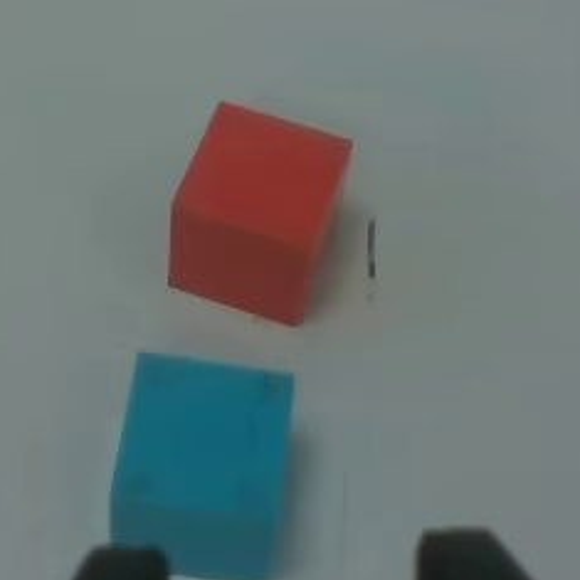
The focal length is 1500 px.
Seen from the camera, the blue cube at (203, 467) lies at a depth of 14.1 inches.
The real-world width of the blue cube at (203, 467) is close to 1.6 inches.
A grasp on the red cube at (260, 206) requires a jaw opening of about 1.7 inches.
